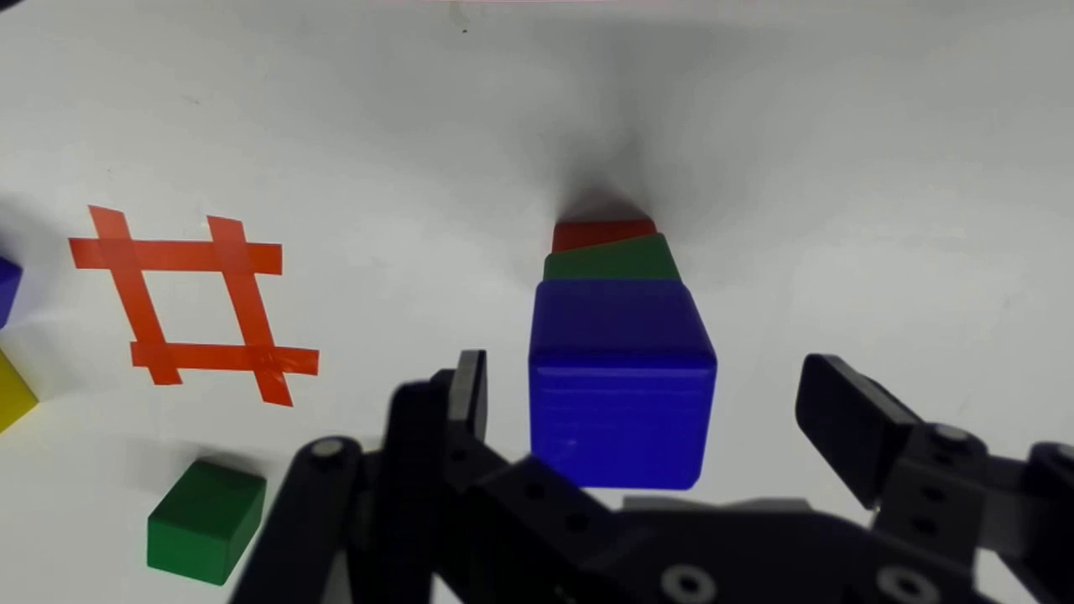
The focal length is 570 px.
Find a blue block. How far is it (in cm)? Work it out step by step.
Pixel: (622, 382)
Opposite edges: (529, 384), (713, 384)
Size in pixels = 713 - 529 = 184 px
Actual size ≈ 4.9 cm
Distance from the camera = focal length * actual size / size in pixels = 570 * 4.9 / 184 = 15.2 cm
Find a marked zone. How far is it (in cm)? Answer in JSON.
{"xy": [250, 302], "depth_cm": 32.5}
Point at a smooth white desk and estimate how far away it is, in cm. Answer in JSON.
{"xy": [378, 150], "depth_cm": 27.9}
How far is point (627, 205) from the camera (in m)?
0.285
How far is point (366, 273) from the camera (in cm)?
31.2
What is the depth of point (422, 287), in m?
0.314
